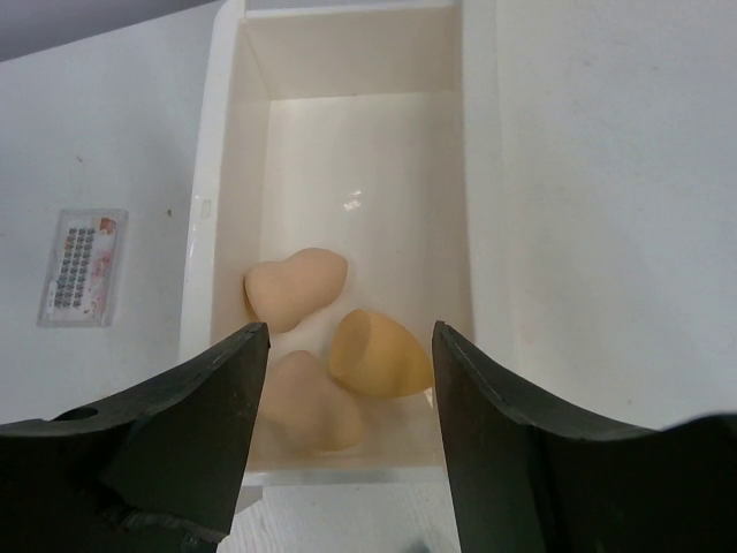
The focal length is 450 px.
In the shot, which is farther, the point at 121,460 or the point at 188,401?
the point at 188,401

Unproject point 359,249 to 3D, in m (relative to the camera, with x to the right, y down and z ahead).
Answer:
(-0.005, -0.020, 0.273)

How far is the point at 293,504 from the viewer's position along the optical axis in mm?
376

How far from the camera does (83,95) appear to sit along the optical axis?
491mm

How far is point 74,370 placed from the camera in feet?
1.331

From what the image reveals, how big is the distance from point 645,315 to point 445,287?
0.108 m

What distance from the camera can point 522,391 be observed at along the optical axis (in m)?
0.089

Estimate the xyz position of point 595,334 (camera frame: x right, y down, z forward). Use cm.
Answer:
(8.8, 2.0, 17.4)

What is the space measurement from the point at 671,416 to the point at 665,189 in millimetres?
94

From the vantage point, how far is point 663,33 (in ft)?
0.703

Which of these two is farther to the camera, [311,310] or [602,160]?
[311,310]

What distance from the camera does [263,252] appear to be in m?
0.271

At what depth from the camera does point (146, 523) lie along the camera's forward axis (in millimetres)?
71

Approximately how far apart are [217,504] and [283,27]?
0.247m

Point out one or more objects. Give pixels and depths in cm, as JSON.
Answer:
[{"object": "open cream drawer", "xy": [225, 173], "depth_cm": 22.2}]

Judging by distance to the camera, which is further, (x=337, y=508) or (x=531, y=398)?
(x=337, y=508)

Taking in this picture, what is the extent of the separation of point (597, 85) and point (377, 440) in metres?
0.204

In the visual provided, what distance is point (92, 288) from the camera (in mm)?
427
